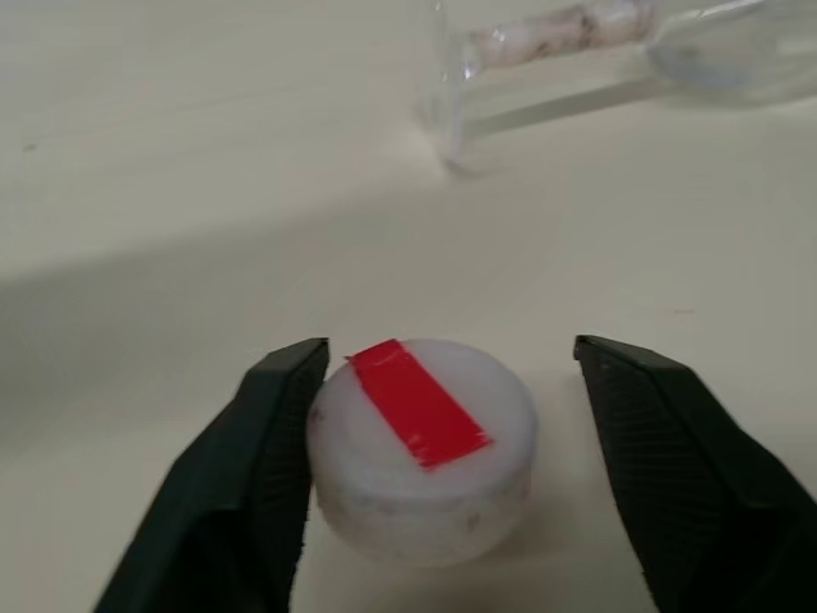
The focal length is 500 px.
1. gripper aperture needed for the cap located at 421,448? Tell me briefly.
Maybe 3cm.
2. From this vantage point, how far off is the cap located at 421,448? Answer in a sentence.
It's 7cm away.
